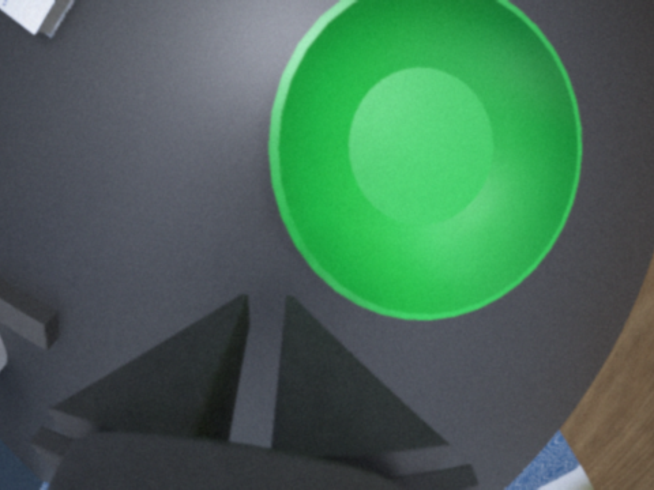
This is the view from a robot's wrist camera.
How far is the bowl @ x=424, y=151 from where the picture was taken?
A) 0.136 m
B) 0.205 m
A
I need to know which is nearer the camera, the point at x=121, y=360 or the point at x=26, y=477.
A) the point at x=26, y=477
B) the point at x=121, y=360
B
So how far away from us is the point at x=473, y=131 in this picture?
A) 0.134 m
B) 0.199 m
A
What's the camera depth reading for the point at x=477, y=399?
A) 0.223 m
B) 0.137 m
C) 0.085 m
A
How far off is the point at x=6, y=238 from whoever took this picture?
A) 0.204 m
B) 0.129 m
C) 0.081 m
B
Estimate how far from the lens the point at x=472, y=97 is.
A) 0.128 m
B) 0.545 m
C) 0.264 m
A
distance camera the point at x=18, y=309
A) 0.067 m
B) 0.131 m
B
